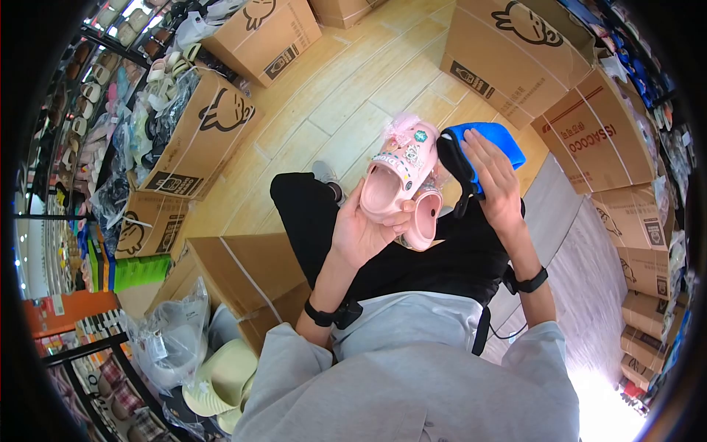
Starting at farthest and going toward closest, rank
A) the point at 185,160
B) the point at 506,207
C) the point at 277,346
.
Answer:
1. the point at 185,160
2. the point at 277,346
3. the point at 506,207

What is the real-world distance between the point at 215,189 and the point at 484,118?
67.72 inches

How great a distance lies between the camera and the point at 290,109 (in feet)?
3.95

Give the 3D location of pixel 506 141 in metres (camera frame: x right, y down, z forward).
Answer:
(0.235, -0.134, 0.284)

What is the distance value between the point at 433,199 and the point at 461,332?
30.8cm

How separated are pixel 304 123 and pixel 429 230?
1.13m

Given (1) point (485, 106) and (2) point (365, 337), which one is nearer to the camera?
(2) point (365, 337)

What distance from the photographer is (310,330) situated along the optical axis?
0.39 metres

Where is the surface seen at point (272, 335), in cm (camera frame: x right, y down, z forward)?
(-16.3, 20.6, 37.1)

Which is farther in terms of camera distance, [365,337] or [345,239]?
[365,337]

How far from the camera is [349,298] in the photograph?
425 mm

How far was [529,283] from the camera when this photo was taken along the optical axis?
0.30 meters

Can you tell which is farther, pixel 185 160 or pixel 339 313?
pixel 185 160

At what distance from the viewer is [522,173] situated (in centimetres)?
104.5

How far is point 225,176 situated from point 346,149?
2.742ft

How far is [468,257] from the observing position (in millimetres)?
533

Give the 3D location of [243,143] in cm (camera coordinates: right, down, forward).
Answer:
(-73.7, -53.6, 124.3)

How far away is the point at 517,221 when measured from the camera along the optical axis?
29.2cm

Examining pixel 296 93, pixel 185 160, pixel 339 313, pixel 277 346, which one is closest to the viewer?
pixel 277 346

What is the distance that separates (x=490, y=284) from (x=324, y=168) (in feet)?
2.98

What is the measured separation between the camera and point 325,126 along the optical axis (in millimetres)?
1177

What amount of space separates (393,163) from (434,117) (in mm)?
1017

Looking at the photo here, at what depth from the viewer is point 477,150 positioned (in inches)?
10.48
